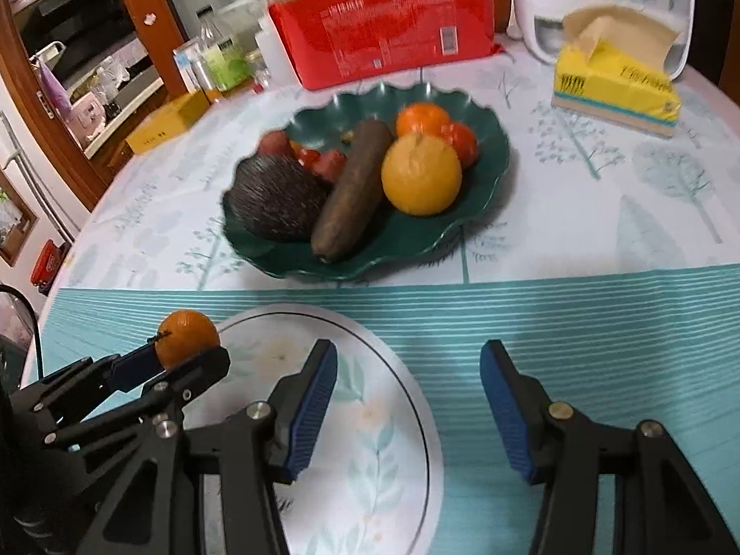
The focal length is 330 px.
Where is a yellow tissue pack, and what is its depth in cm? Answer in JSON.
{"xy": [611, 76], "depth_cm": 23.1}
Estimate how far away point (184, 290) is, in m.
0.23
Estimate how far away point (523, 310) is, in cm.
17.5
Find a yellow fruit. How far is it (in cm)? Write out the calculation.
Pixel: (420, 173)
Edge pixels: (382, 166), (460, 184)
Size in the image = √((460 − 382)² + (184 − 166)²) = 80 px
Real size ≈ 5.0 cm
Distance = focal length × real size ÷ size in the image = 330 × 5.0 ÷ 80 = 20.6 cm
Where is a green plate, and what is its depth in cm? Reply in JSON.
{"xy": [396, 236], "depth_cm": 21.3}
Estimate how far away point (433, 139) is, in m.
0.19
